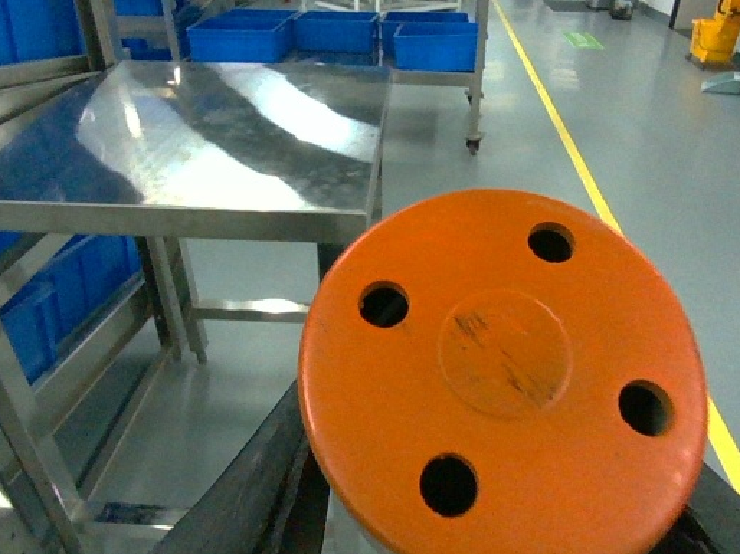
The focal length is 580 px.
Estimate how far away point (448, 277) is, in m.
0.067
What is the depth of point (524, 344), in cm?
6.4
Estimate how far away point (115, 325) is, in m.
1.265
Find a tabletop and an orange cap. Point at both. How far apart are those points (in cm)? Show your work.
Tabletop: at (192, 160), depth ≈ 72.5 cm
Orange cap: at (507, 367), depth ≈ 6.4 cm
Offset across the image ≈ 28.6 cm
Depth offset = 72.5 − 6.4 = 66.1 cm
Straight-line distance = √(offset across the image² + depth offset²) = √(28.6² + 66.1²) = 72.0 cm
